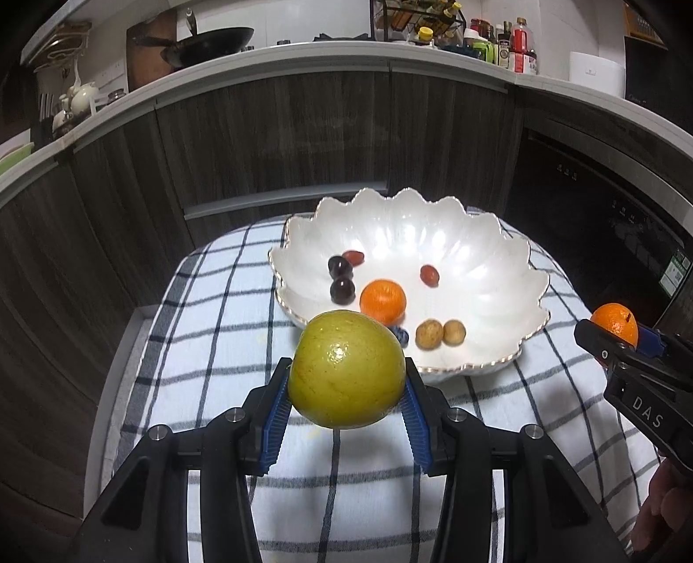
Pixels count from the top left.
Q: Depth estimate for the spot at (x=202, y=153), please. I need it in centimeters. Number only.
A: 56.3
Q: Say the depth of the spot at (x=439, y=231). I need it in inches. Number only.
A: 13.9
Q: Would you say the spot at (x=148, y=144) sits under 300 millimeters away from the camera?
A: no
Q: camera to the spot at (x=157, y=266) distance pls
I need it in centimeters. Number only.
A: 74.9
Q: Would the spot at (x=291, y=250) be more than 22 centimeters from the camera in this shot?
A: yes
